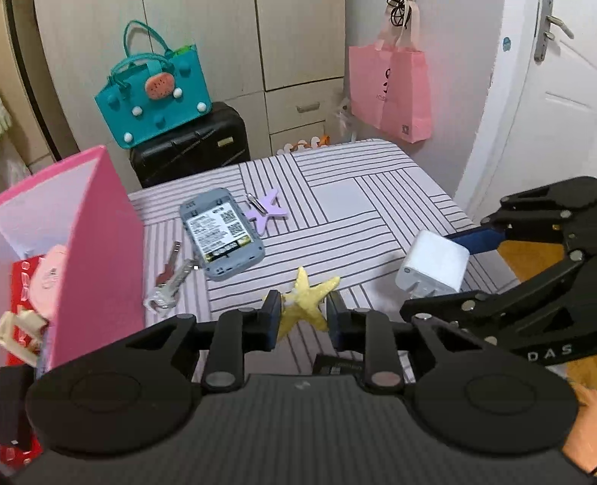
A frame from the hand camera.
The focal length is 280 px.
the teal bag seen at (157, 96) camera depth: 59.1 centimetres.
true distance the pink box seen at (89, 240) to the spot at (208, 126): 66.5 centimetres.
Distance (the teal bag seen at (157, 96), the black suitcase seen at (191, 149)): 18.4 centimetres.
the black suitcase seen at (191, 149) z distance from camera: 72.0 centimetres.
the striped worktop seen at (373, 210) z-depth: 29.3 centimetres.
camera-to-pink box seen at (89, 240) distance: 15.2 centimetres.
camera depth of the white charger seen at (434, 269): 16.4 centimetres.
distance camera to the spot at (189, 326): 8.9 centimetres.
